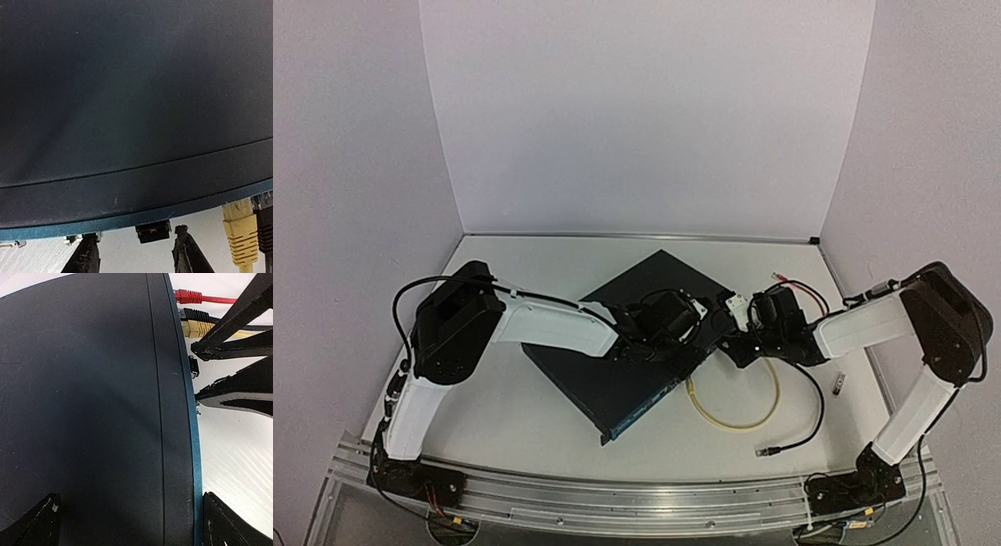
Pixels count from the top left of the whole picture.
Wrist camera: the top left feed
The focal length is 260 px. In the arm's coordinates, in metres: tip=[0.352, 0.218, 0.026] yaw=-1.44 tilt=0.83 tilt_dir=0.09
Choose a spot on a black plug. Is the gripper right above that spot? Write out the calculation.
Black plug: pixel (271, 227)
Going straight down, the gripper lands at: (133, 240)
Gap right in the picture ~ 0.060 m
Gap up in the picture ~ 0.003 m
Picture right, in the arm's axes = (cos(yaw), sin(yaw)) = (cos(-1.44), sin(-1.44)) = (0.130, -0.991)
Picture up, in the arm's axes = (-sin(yaw), cos(yaw)) = (0.991, 0.130)
Move = gap right * picture right + gap up * picture up = 0.060 * (0.130, -0.991) + 0.003 * (0.991, 0.130) = (0.011, -0.059) m
Target = tip + move = (0.352, 0.218) + (0.011, -0.059) = (0.363, 0.159) m
Distance to move = sqrt(0.011**2 + (-0.059)**2) = 0.060 m
Lined up (within 0.02 m)? 0.060 >= 0.02, so no
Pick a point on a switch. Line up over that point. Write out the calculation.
Switch: pixel (128, 84)
Going straight down, the gripper lands at: (133, 240)
Gap right in the picture ~ -0.003 m
Gap up in the picture ~ 0.065 m
Picture right, in the arm's axes = (cos(yaw), sin(yaw)) = (cos(-1.44), sin(-1.44)) = (0.130, -0.991)
Picture up, in the arm's axes = (-sin(yaw), cos(yaw)) = (0.991, 0.130)
Move = gap right * picture right + gap up * picture up = -0.003 * (0.130, -0.991) + 0.065 * (0.991, 0.130) = (0.064, 0.011) m
Target = tip + move = (0.352, 0.218) + (0.064, 0.011) = (0.416, 0.229) m
Distance to move = sqrt(0.064**2 + 0.011**2) = 0.065 m
Lined up before moving (within 0.02 m)? 0.065 >= 0.02, so no
